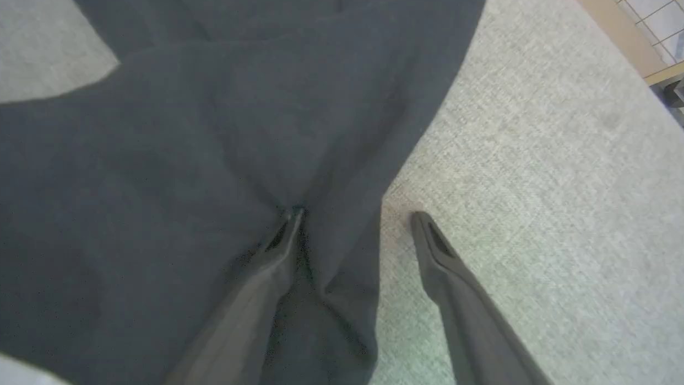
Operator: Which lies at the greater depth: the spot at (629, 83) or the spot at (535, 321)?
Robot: The spot at (629, 83) is the farther one.
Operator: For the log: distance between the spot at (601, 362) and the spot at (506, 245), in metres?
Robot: It's about 0.066 metres.
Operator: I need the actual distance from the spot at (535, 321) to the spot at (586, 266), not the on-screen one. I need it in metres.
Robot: Approximately 0.033 metres.
